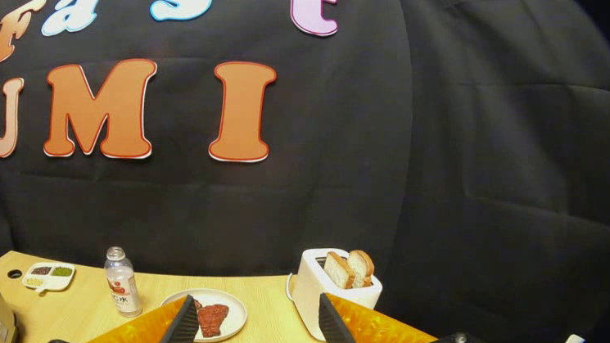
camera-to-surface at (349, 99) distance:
80 cm
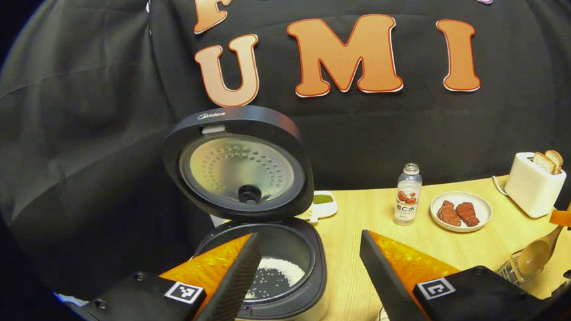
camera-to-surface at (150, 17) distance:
71 cm
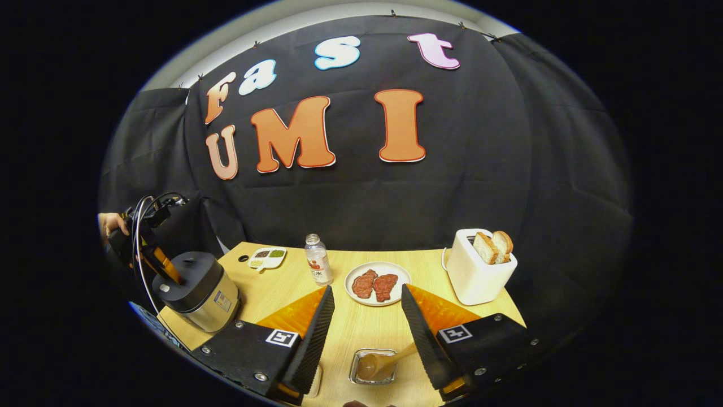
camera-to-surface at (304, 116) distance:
58 cm
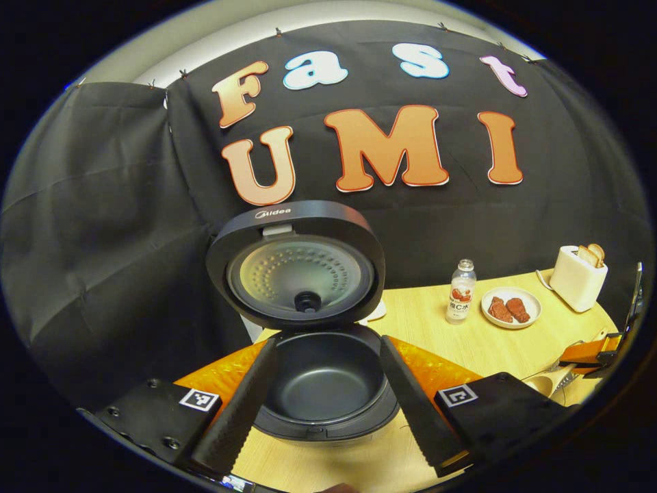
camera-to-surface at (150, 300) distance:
55 cm
